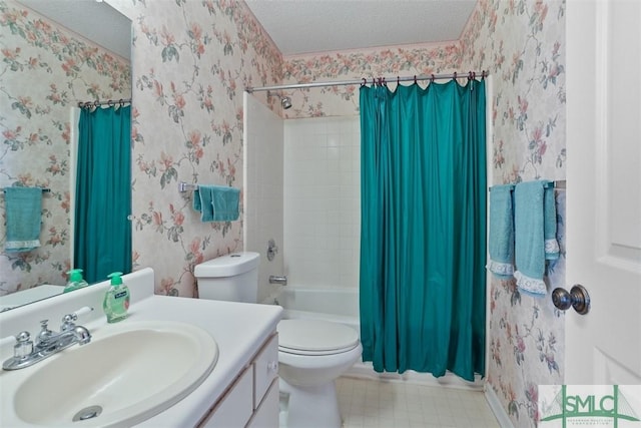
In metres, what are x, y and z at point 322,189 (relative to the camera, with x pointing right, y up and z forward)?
(0.01, 0.21, 2.54)

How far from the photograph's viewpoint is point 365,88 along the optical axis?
1.77 meters

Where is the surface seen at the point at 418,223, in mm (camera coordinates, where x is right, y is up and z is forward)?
(591, -55, 1733)

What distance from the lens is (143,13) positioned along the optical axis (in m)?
1.11

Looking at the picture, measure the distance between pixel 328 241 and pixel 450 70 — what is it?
5.70 ft

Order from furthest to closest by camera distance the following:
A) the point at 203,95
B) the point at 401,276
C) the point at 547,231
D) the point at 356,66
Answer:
the point at 356,66 > the point at 401,276 > the point at 203,95 > the point at 547,231

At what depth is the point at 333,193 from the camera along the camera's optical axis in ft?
8.29

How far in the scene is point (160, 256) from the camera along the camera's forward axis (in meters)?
1.18

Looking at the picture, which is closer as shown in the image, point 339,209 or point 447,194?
point 447,194

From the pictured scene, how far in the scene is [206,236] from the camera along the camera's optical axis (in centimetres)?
149

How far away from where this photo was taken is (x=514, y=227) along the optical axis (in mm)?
1229

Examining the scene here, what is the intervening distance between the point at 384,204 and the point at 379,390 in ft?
3.77

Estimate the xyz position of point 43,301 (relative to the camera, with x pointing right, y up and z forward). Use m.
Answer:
(-0.73, -0.23, 0.76)

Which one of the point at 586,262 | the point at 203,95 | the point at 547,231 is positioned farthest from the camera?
the point at 203,95

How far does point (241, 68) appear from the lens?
1865mm

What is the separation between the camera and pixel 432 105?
172cm

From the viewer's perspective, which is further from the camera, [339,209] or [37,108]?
[339,209]

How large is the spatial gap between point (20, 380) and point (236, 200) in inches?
45.7

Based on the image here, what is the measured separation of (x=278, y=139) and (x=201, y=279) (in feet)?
4.88

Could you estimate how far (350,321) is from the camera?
1909 mm

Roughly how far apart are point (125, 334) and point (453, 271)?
1.63m

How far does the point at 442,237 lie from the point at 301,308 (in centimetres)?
135

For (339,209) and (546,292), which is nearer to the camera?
(546,292)
